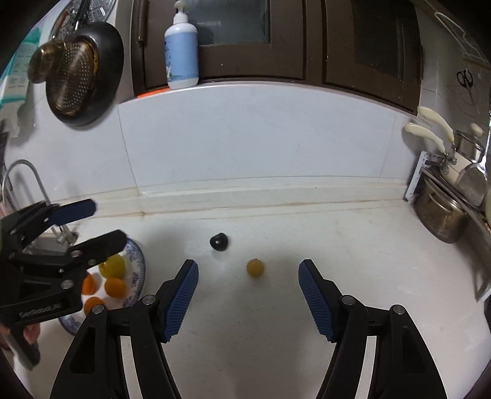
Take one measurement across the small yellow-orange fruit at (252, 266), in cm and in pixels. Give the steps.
Real size ≈ 2.7 cm
Edge pixels: (246, 264), (263, 272)
Size in pixels = √((263 − 246)² + (272 − 264)²) = 19 px
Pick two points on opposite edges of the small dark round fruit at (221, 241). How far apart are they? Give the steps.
Real size ≈ 3.2 cm
Edge pixels: (211, 247), (229, 238)
Size in pixels = √((229 − 211)² + (247 − 238)²) = 20 px
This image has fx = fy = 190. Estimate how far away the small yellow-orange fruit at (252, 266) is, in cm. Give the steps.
Depth = focal length × real size ÷ size in pixels = 190 × 2.7 ÷ 19 = 27.0 cm
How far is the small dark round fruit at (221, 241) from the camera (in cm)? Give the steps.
Depth = focal length × real size ÷ size in pixels = 190 × 3.2 ÷ 20 = 30.4 cm
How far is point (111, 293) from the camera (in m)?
0.206
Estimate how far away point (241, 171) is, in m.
0.366
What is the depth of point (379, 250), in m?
0.295
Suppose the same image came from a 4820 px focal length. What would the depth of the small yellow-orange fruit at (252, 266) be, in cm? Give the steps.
Depth = focal length × real size ÷ size in pixels = 4820 × 2.7 ÷ 19 = 684.9 cm
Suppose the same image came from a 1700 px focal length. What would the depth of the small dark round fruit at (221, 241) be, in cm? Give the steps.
Depth = focal length × real size ÷ size in pixels = 1700 × 3.2 ÷ 20 = 272.0 cm
